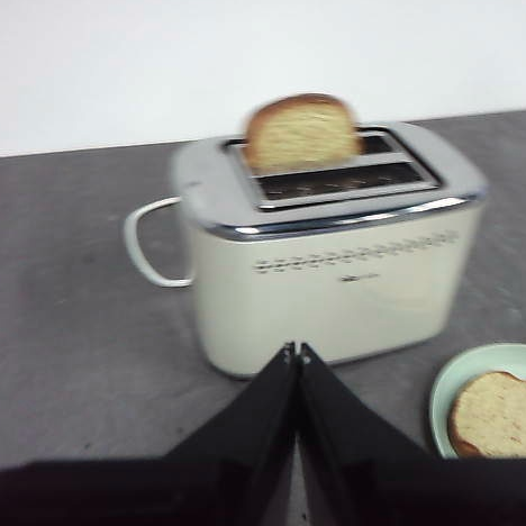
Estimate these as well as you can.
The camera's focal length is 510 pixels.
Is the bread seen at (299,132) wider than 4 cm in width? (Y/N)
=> Y
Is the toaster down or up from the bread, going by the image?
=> down
